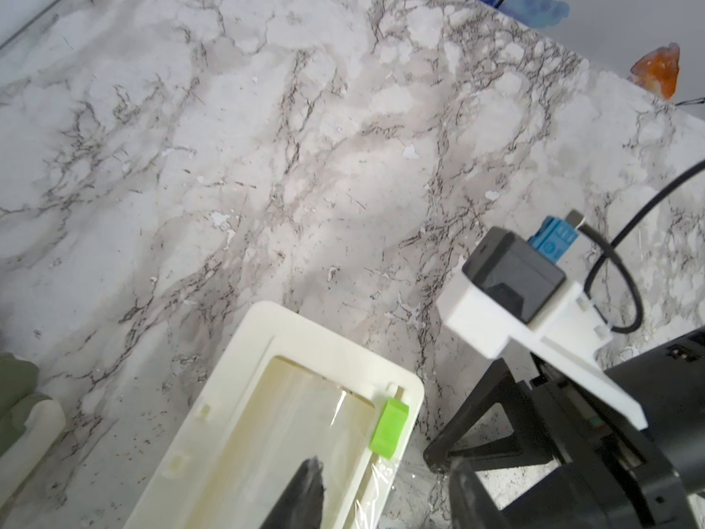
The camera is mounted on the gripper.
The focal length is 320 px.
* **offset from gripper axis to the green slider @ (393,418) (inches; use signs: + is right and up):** (0.2, -1.0)
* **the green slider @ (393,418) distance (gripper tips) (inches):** 1.9
